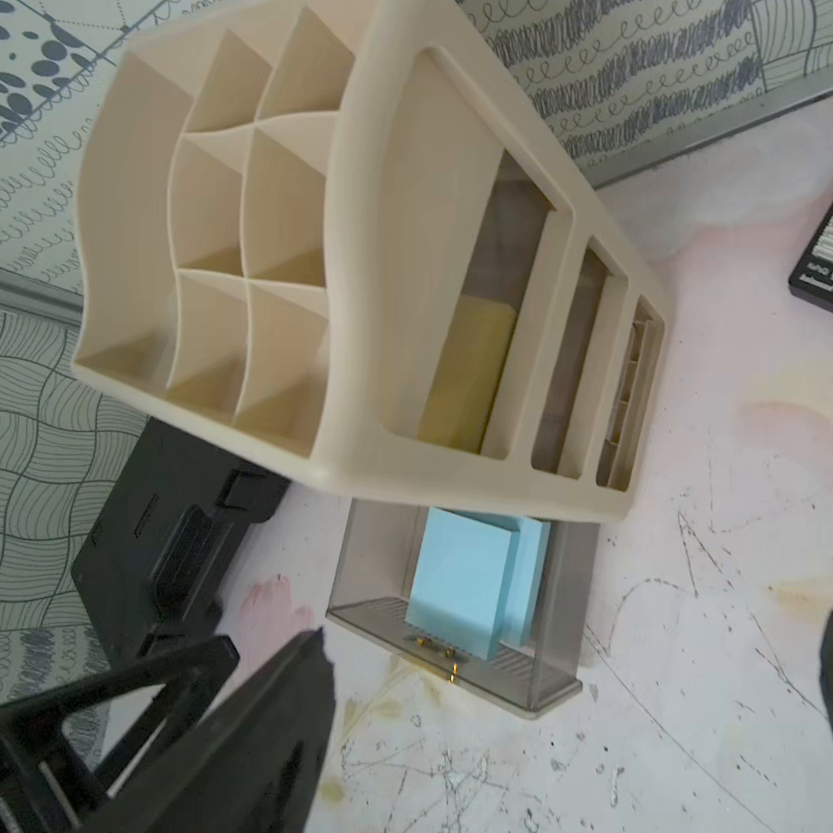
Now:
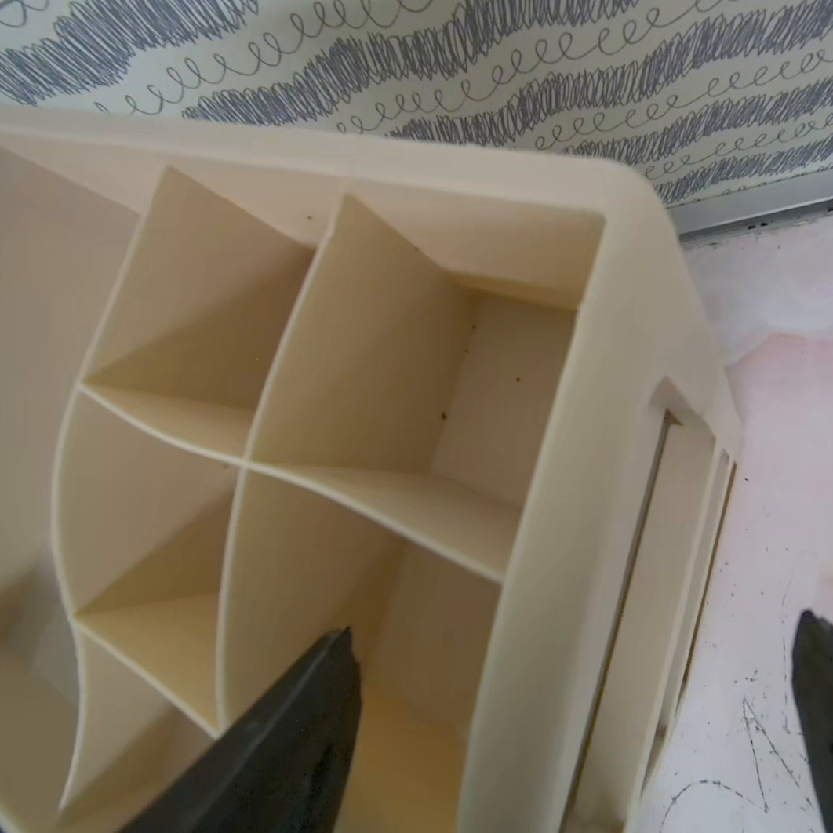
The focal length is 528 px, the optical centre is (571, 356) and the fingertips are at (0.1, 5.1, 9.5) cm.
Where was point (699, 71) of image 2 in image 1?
[609, 17]
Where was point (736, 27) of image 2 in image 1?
out of view
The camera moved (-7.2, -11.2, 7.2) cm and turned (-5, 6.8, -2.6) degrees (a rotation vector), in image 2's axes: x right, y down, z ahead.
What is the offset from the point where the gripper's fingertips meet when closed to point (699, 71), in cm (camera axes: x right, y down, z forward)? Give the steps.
Same point in image 1: (609, 17)
Lens distortion: small
Without the rotation = (609, 17) rotated by (5, -6.8, 2.6) degrees = (564, -50)
Disparity in x = 564 - 699 = -135 px
Pixels from centre = 564 - 571 = -7 px
Depth = (focal length · move right - pixels from centre · move ahead) / disparity = (528 · (-7.2) - (-7) · 7.2) / (-135) = (-3801.6 - (-50.4)) / (-135) = -3751.2 / (-135) = 27.8 cm
Right of the camera ≈ 6.7 cm
Down from the camera ≈ -14.0 cm
Offset = (right, down, depth) - fingertips = (6.7, -14.0, 27.8) - (0.1, 5.1, 9.5) = (6.6, -19.1, 18.3) cm
Would the fingertips close on that exact spot? no
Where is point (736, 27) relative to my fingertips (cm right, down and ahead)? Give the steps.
Same point in image 1: out of view, so can't triangulate
Depth ≈ 25.2 cm
Right of the camera ≈ 7.9 cm
Down from the camera ≈ -14.6 cm
Offset = (right, down, depth) - fingertips = (7.9, -14.6, 25.2) - (0.1, 5.1, 9.5) = (7.8, -19.7, 15.7) cm
Would the fingertips close on that exact spot? no
